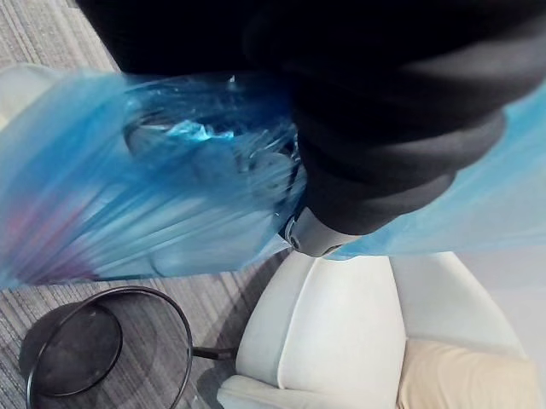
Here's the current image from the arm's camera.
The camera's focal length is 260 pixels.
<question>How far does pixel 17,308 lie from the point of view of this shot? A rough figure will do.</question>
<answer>around 480 millimetres</answer>
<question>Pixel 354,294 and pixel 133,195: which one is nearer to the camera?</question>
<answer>pixel 133,195</answer>
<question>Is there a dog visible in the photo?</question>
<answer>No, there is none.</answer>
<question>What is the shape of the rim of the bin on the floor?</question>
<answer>The rim of the bin is round.</answer>
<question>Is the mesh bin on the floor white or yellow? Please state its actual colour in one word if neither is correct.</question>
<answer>Black</answer>
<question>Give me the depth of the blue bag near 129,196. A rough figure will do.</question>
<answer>around 99 millimetres</answer>
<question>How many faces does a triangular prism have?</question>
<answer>Five faces</answer>
